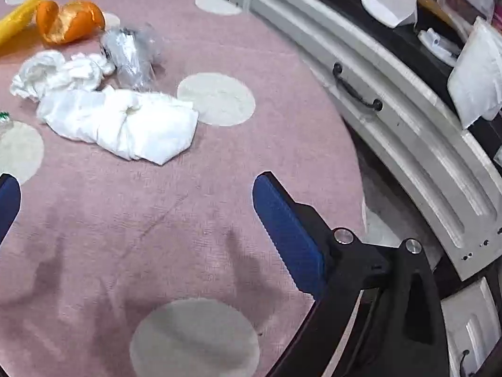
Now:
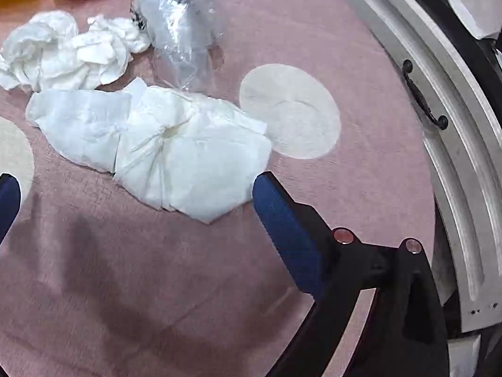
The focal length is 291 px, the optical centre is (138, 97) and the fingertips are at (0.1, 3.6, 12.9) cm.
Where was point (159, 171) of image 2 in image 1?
[125, 133]
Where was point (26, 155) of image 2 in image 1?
[37, 141]
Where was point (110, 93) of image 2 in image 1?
[92, 92]
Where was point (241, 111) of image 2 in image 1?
[177, 99]
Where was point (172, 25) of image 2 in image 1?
[126, 49]
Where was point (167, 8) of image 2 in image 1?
[122, 40]
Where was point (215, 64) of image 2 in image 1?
[159, 76]
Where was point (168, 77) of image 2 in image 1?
[127, 83]
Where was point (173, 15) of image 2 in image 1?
[126, 43]
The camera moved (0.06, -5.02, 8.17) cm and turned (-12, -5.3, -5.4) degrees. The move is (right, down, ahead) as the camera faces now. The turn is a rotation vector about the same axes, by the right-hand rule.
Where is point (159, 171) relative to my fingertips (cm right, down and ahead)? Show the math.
Match in image 1: (125, 133)
Lens distortion: small
Without the rotation = (125, 133) rotated by (12, 5.3, 5.4) degrees = (152, 72)
Disparity in y = 72 - 171 = -99 px
Pixels from centre = 72 - 97 = -25 px
Depth = (focal length · move down - pixels from centre · move ahead) / disparity = (291 · (-5.02) - (-25) · 8.17) / (-99) = (-1460.82 - (-204.25)) / (-99) = -1256.57 / (-99) = 12.7 cm
Right of the camera = (x - centre x) · depth / focal length = (159 - 138) · 12.7 / 291 = 0.9 cm
Down from the camera = (y - centre y) · depth / focal length = (171 - 97) · 12.7 / 291 = 3.2 cm
Offset = (right, down, depth) - fingertips = (0.9, 3.2, 12.7) - (0.1, 3.6, 12.9) = (0.8, -0.4, -0.2) cm
Between the fingers? yes
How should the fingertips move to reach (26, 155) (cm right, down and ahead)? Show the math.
Match in image 1: (37, 141)
Lens distortion: small
Without the rotation = (37, 141) rotated by (12, 5.3, 5.4) degrees = (66, 71)
Disparity in y = 71 - 155 = -84 px
Pixels from centre = 71 - 97 = -26 px
Depth = (focal length · move down - pixels from centre · move ahead) / disparity = (291 · (-5.02) - (-26) · 8.17) / (-84) = (-1460.82 - (-212.42)) / (-84) = -1248.4 / (-84) = 14.9 cm
Right of the camera ≈ -6.2 cm
Down from the camera ≈ 3.2 cm
Offset = (right, down, depth) - fingertips = (-6.2, 3.2, 14.9) - (0.1, 3.6, 12.9) = (-6.3, -0.4, 2.0) cm
Between the fingers? no
